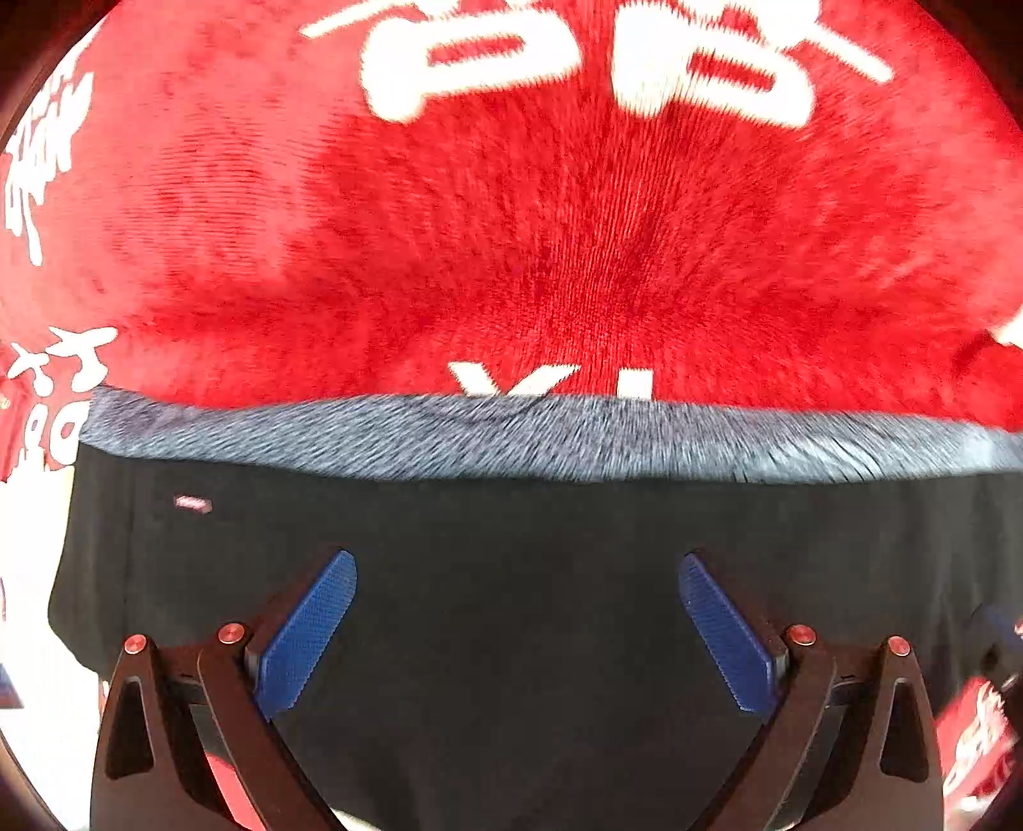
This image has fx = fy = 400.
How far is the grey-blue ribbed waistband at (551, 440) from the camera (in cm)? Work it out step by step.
Physical size ≈ 3.4 cm
Edge pixels: (551, 481), (552, 395)
Size in pixels = √((552 - 551)² + (481 - 395)²) = 86 px
Distance from the camera = focal length × physical size / size in pixels = 400 × 3.4 / 86 = 15.8 cm
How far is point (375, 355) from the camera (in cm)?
19.3
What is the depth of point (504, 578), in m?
0.132
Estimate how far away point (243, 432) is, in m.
0.153
